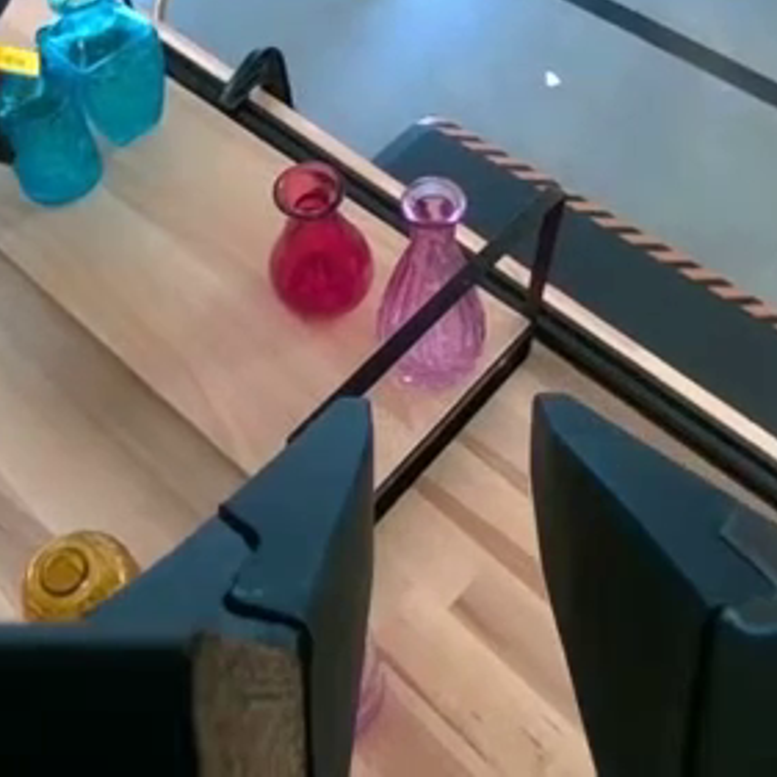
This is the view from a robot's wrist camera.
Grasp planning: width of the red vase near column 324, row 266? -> 5.6cm.
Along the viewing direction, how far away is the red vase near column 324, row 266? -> 56.7cm.
